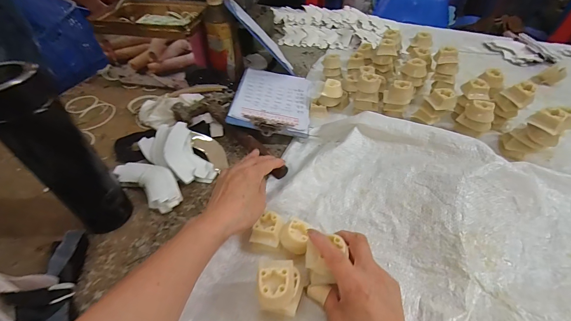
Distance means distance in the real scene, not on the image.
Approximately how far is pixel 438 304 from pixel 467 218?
0.112 meters

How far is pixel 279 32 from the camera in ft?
2.774

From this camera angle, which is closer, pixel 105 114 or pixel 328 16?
pixel 105 114

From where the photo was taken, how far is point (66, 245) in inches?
13.62

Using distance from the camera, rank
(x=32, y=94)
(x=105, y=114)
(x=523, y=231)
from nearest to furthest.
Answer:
1. (x=32, y=94)
2. (x=523, y=231)
3. (x=105, y=114)

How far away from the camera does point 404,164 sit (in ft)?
1.353

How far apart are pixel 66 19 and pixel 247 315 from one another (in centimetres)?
185.4

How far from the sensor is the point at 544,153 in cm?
47.1

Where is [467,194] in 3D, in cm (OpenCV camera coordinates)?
(23.9, 4.5, 36.2)

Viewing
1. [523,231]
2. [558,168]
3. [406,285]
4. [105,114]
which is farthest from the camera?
[105,114]

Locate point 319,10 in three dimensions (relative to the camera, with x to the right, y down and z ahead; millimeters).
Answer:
(113, -498, 914)

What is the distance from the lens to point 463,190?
36.4 centimetres

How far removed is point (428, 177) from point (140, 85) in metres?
0.643

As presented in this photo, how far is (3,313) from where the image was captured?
10.76 inches

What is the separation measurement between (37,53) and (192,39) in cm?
91.8

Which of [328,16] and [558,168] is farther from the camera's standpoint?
[328,16]

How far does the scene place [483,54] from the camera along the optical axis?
2.432 feet

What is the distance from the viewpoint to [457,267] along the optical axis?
1.056ft

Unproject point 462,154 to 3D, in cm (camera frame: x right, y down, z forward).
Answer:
(25.8, -0.8, 40.2)

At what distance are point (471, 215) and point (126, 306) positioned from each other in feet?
1.265

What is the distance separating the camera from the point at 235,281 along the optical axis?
13.05 inches

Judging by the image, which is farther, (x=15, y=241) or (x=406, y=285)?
(x=15, y=241)

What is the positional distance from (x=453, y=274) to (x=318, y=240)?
0.172 meters
